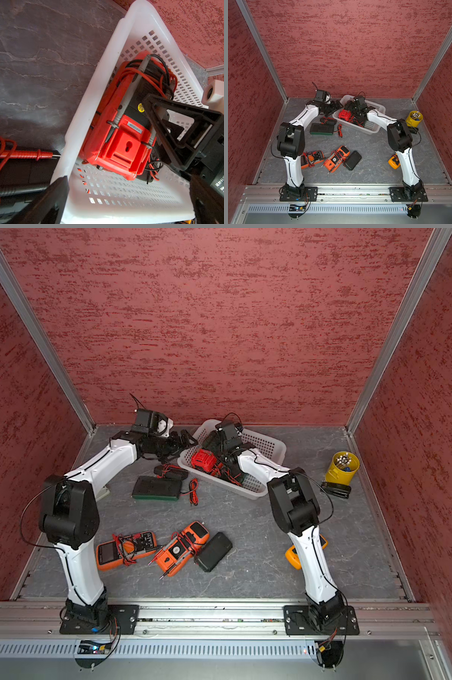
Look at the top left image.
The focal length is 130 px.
Distance from the fingertips to the red multimeter at x=125, y=143: 63 mm.
The side offset from the fingertips to the white label at x=134, y=128 works out to 9 mm to the right.
In the pointing direction, the distance still to close between the jaws and the white label at x=134, y=128 is 81 mm.
